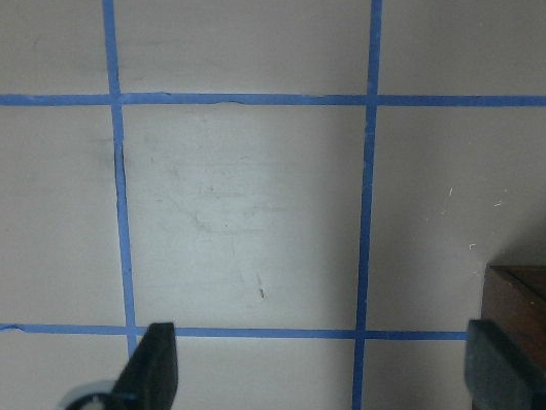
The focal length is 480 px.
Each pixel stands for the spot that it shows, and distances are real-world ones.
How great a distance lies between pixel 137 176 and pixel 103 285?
118 mm

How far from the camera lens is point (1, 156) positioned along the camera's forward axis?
0.471 meters

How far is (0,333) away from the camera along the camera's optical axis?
0.497 meters

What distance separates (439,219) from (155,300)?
295mm

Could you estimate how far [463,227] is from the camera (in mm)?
462

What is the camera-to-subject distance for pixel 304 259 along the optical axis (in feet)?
1.550

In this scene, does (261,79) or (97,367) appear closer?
(261,79)

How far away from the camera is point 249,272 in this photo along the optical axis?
477 millimetres

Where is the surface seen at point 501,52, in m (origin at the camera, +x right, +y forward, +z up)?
(0.212, 0.439, 0.142)

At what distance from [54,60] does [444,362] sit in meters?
0.486

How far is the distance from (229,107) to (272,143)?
0.053 meters

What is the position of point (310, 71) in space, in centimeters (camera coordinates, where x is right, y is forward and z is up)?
(3.5, 44.7, 12.5)

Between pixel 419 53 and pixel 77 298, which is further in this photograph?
pixel 77 298

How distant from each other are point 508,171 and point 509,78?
0.087 metres

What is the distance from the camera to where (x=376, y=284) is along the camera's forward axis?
0.474 metres

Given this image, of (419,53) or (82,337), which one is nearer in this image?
(419,53)

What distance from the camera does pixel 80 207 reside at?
47.7 centimetres

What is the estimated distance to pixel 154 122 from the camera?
0.462 meters

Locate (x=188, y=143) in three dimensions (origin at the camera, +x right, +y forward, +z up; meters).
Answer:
(-0.082, 0.463, 0.059)

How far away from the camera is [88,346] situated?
495 millimetres

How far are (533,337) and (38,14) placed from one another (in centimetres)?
52.5
